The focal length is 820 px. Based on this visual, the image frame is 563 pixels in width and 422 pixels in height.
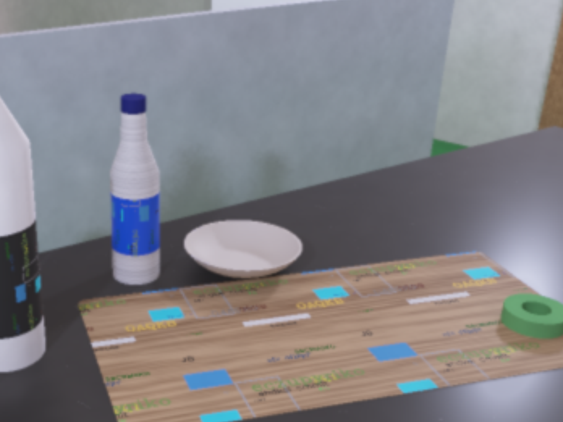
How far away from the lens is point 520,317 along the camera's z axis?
3.152ft

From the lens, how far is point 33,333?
824 mm

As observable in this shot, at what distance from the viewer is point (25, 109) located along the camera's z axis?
131.3 centimetres

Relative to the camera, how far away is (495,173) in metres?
1.457

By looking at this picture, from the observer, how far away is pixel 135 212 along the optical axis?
974 millimetres

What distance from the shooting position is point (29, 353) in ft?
2.710
